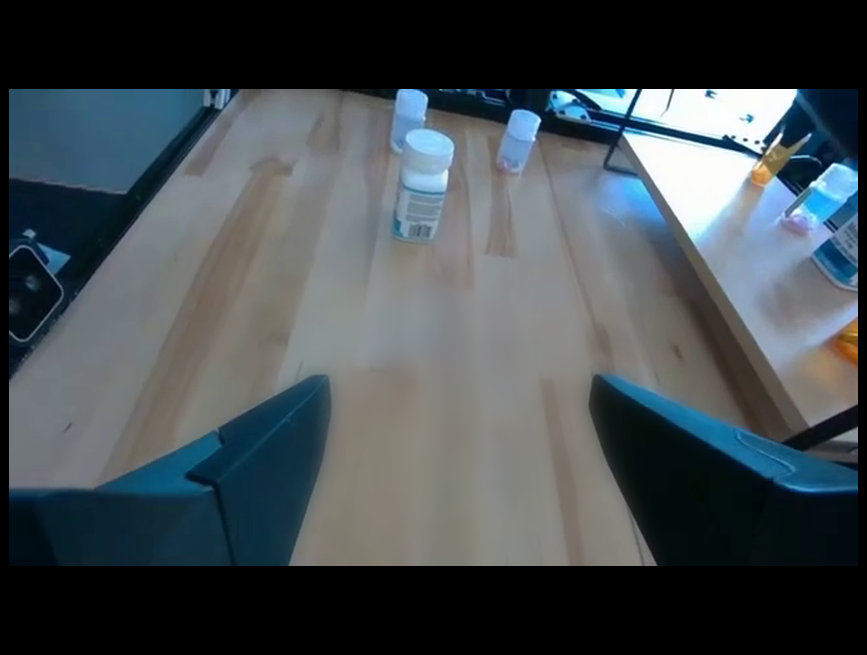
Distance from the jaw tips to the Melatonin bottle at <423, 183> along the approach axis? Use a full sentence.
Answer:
Counting only the direction the gripper points, the Melatonin bottle at <423, 183> is ahead of the jaw tips by 0.263 meters.
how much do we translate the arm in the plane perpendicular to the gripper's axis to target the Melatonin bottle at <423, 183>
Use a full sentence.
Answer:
Lining up the fingers on the Melatonin bottle at <423, 183> means moving them 0.019 meters to the left and 0.042 meters up.
